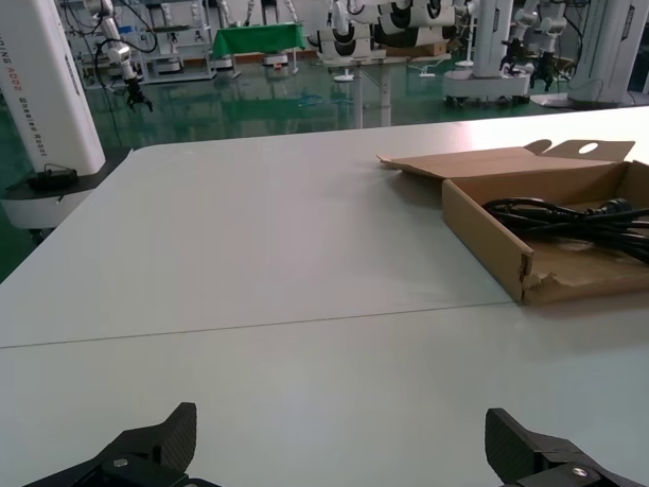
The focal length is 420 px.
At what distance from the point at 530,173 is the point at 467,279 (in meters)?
0.183

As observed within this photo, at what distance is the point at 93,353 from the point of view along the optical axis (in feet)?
1.148

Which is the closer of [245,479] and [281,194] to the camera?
[245,479]

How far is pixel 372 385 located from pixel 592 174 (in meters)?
0.400

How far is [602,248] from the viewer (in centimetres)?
43.1

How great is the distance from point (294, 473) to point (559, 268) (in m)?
0.312

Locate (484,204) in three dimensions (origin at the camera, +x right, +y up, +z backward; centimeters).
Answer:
(19.1, 4.7, -50.0)

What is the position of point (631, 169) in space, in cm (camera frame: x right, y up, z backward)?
(36.9, 8.9, -50.1)

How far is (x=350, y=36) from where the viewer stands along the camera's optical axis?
6.820 ft

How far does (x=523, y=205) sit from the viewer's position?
0.478 metres

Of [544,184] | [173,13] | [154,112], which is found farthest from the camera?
[173,13]

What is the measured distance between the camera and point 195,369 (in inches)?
12.92

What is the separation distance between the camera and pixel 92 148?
181.1cm

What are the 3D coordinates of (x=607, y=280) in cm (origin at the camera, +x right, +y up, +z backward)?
(24.0, -3.2, -35.6)

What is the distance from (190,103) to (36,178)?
2.626 meters

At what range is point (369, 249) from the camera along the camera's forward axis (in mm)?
469

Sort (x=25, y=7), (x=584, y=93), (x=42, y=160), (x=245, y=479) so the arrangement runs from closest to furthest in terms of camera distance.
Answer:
(x=245, y=479) → (x=25, y=7) → (x=42, y=160) → (x=584, y=93)

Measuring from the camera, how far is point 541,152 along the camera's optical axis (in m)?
0.638

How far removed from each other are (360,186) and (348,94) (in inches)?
140.53

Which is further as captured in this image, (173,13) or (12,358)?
(173,13)

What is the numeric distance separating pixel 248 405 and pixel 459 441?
0.471ft

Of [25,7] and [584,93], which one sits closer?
[25,7]

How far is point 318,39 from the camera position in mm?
2208
